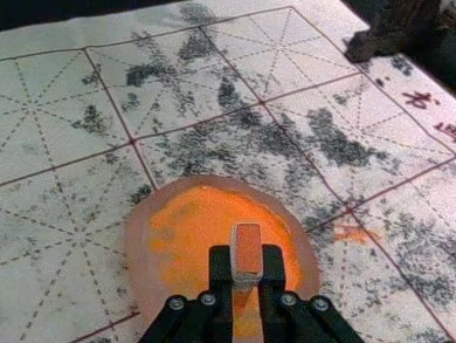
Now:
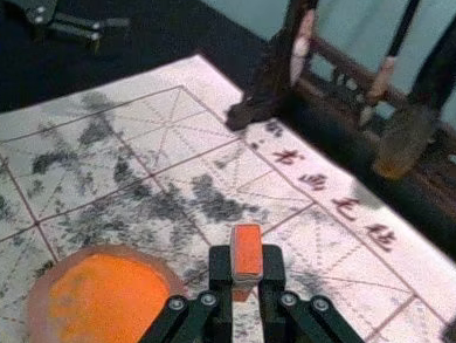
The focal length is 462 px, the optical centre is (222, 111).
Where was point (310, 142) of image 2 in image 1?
[446, 85]
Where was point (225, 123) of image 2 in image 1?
[344, 53]
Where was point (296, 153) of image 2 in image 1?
[429, 97]
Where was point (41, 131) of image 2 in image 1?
[136, 40]
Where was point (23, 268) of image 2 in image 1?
[117, 190]
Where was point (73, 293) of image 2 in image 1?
[176, 226]
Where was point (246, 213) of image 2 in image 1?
[373, 159]
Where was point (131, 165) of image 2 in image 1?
[237, 88]
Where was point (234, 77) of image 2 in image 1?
[352, 3]
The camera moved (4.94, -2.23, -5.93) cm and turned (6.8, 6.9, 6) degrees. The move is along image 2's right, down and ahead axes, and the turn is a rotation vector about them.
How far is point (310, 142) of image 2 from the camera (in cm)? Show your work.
In image 1: (446, 85)
Lens distortion: small
Without the rotation = (446, 85) rotated by (-6.8, -6.9, -6) degrees = (380, 120)
Parallax in x = 380 - 310 = 70 px
Pixels from centre = 380 - 222 = 158 px
Depth = (focal length * move right - pixels from centre * move ahead) / parallax = (462 * 4.94 - 158 * (-5.93)) / 70 = (2282.28 - (-936.94)) / 70 = 3219.22 / 70 = 46.0 cm
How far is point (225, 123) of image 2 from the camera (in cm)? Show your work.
In image 1: (344, 53)
Lens distortion: small
Without the rotation = (344, 53) rotated by (-6.8, -6.9, -6) degrees = (282, 100)
Parallax in x = 282 - 225 = 57 px
Pixels from centre = 282 - 222 = 60 px
Depth = (focal length * move right - pixels from centre * move ahead) / parallax = (462 * 4.94 - 60 * (-5.93)) / 57 = (2282.28 - (-355.8)) / 57 = 2638.08 / 57 = 46.3 cm
